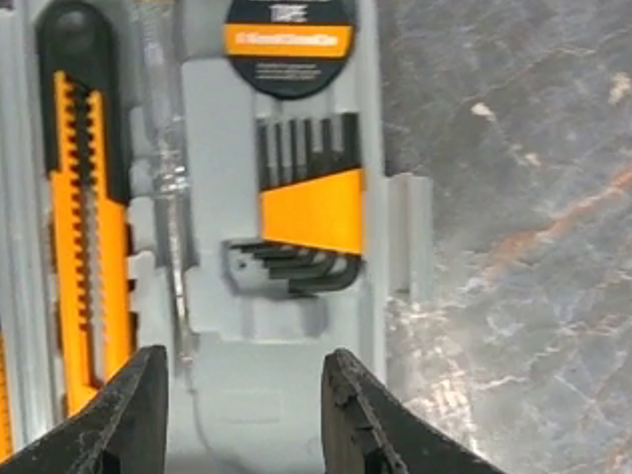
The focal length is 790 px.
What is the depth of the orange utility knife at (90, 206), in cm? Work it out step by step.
Real size ~ 2.6 cm
Edges: (53, 209), (127, 204)
Apparent size = sqrt((127 - 53)**2 + (209 - 204)**2) = 74 px
Depth = focal length * real size / apparent size = 790 * 2.6 / 74 = 27.8 cm
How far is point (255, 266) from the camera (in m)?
0.279
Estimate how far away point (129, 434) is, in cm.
10.2
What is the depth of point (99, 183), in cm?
27.2
